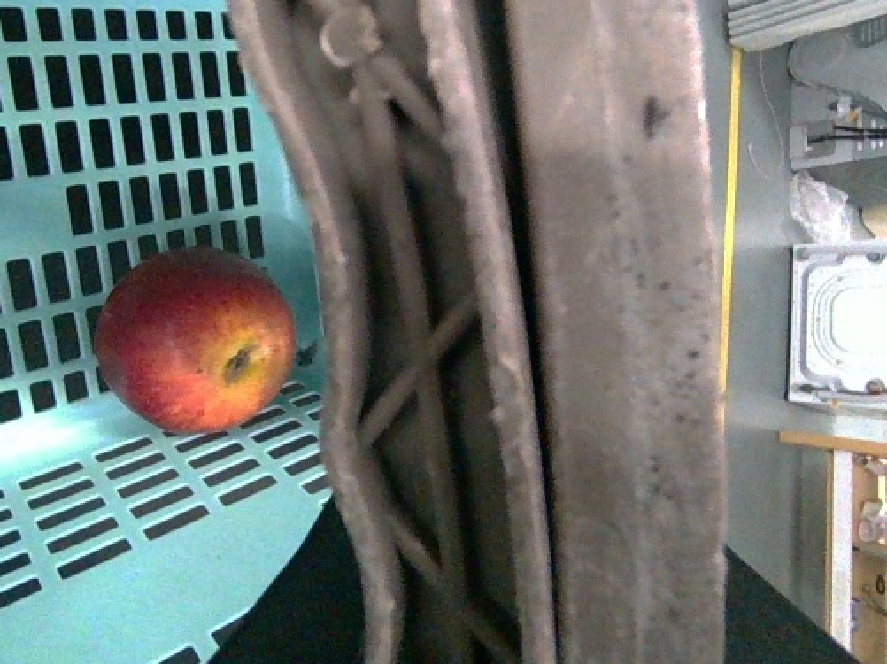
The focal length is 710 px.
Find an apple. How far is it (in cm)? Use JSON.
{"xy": [195, 332], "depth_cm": 24.8}
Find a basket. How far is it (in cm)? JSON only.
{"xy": [61, 124], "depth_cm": 27.8}
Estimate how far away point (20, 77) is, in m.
0.267
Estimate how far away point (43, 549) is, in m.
0.237
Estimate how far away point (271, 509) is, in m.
0.260
